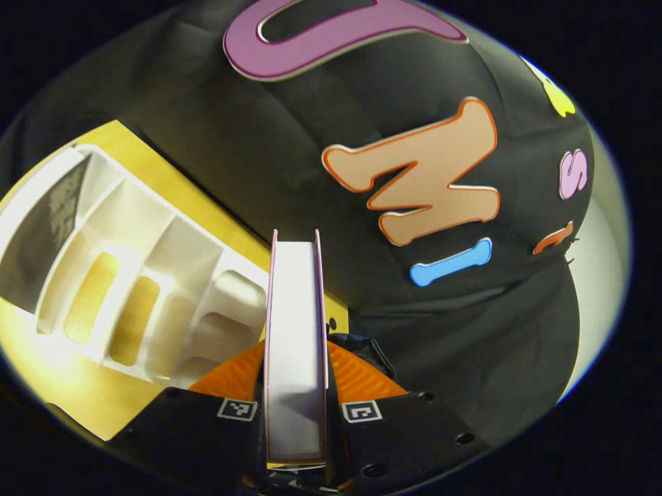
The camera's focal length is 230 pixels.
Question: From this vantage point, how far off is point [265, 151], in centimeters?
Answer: About 36.5cm

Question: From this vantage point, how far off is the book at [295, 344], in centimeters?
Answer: About 10.3cm

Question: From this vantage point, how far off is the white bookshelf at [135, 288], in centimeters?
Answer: About 26.5cm

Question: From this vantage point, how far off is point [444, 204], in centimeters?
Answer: About 42.7cm

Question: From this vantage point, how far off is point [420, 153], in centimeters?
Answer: About 32.7cm

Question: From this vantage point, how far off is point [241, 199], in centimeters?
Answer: About 48.0cm

